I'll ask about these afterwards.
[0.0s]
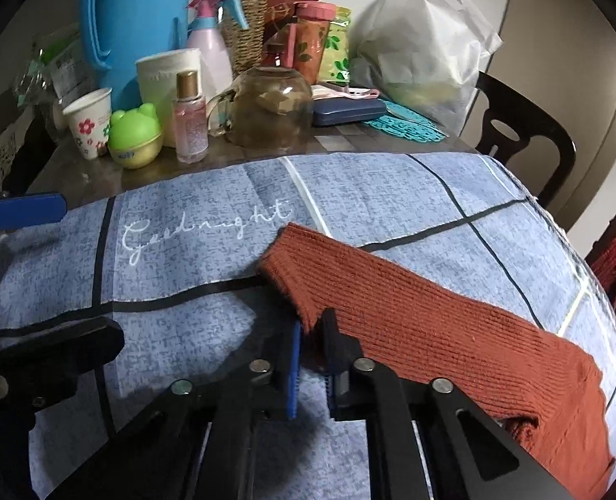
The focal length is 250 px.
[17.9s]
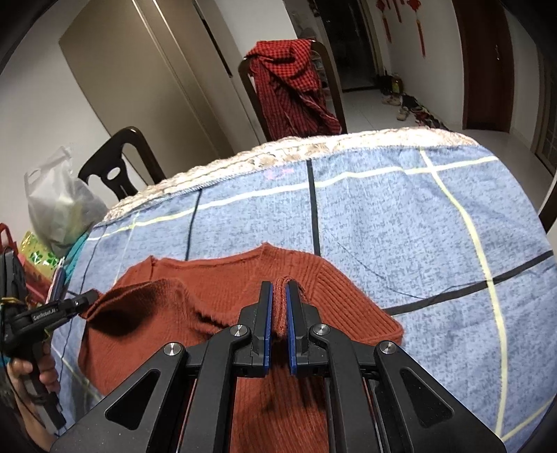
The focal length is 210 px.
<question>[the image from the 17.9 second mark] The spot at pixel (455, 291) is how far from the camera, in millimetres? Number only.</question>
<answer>125</answer>
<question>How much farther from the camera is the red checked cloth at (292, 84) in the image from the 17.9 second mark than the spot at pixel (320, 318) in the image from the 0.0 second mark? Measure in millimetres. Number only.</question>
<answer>586</answer>
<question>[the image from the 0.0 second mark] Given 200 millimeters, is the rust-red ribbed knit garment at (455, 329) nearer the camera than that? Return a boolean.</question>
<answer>True</answer>
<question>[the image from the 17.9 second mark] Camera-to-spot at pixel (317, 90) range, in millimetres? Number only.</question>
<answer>734</answer>
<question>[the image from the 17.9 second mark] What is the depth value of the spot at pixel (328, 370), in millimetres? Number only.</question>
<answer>65</answer>
